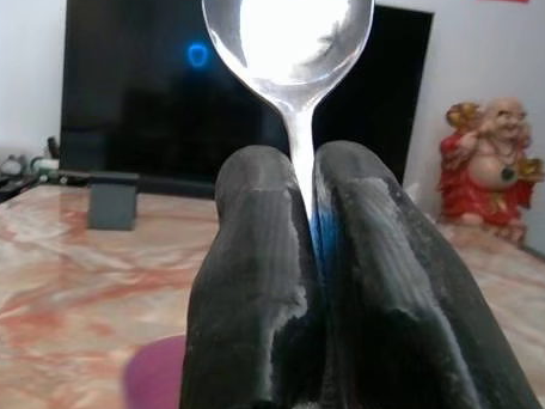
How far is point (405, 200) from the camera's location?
0.08m

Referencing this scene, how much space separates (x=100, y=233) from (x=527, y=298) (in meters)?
0.58

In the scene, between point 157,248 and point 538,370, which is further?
point 157,248

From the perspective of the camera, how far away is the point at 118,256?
58.2 centimetres

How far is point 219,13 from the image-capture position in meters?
0.11

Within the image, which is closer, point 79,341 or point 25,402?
point 25,402

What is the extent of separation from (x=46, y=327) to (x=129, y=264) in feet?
0.53

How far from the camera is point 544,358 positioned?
48.0 cm

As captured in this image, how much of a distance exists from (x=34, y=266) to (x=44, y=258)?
0.074 ft

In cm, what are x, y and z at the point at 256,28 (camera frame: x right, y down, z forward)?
(-0.4, -4.0, 10.7)

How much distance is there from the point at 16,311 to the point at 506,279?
0.63 m

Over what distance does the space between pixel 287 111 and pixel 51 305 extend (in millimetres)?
413

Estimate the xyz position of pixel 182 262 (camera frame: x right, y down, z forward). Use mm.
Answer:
(-114, 71, 591)

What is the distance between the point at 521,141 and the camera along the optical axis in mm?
1534

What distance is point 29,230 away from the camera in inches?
24.97

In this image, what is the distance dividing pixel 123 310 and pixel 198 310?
0.41m

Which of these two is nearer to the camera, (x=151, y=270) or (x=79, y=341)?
(x=79, y=341)

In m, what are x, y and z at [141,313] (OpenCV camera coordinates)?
(-0.125, 0.103, 0.450)

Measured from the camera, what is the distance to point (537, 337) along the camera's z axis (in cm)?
52.1

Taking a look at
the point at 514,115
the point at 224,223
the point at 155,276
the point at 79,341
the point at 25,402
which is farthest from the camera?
the point at 514,115

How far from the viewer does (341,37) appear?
109mm

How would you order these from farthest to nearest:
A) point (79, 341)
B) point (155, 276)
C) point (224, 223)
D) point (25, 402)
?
point (155, 276) > point (79, 341) > point (25, 402) > point (224, 223)

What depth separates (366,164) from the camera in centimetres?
8.8
